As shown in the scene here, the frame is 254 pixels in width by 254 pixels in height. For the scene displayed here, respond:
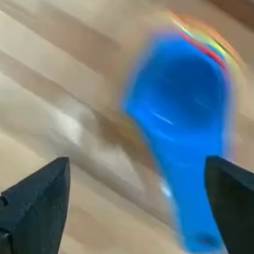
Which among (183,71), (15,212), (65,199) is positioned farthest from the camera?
(183,71)

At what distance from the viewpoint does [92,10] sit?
9.06 inches

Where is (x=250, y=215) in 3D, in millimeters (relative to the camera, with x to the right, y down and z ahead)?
(32, 23, 79)

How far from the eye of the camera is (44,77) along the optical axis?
0.777 ft

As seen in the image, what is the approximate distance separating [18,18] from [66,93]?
0.233 ft

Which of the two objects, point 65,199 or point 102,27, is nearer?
point 65,199

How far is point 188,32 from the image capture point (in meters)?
0.230

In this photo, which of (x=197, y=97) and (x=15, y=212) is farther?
(x=197, y=97)

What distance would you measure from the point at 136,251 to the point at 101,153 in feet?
0.290

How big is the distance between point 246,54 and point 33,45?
0.549 ft

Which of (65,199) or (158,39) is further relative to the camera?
(158,39)

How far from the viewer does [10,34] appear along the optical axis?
0.765ft

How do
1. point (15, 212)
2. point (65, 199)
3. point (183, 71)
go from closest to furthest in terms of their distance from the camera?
point (15, 212) → point (65, 199) → point (183, 71)

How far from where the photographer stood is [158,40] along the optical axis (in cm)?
22.9

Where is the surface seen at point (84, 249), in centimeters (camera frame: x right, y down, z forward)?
(-3.7, 10.3, 25.3)

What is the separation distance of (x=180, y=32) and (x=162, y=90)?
1.86 inches

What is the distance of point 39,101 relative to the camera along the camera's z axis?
23.9cm

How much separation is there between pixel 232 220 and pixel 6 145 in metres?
0.204

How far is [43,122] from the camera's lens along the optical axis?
0.240 metres

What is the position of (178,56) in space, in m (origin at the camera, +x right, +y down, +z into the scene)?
(0.038, -0.054, 0.227)

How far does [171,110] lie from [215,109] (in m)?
0.034

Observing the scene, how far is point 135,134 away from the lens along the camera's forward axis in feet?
0.791

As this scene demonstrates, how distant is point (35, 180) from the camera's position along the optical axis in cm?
8.3
